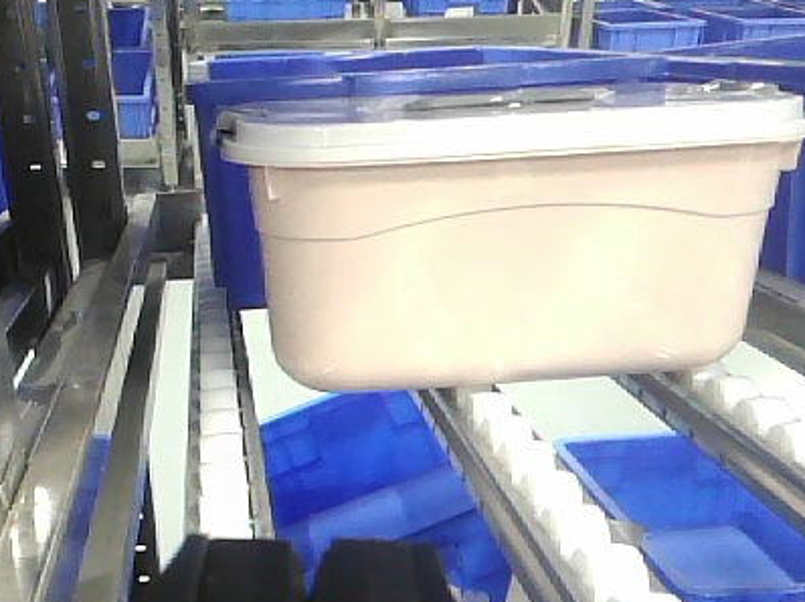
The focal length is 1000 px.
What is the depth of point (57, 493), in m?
0.389
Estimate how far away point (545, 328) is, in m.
0.556
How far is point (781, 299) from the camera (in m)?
0.637
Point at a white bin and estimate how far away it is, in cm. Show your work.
Location: (512, 247)
Endpoints: (259, 242), (772, 202)
Span in the image = sqrt((772 - 259)**2 + (242 - 202)**2) = 515 px
Actual span ~ 27.9 cm
Distance = focal length * actual span / span in the image = 1000 * 27.9 / 515 = 54.2 cm
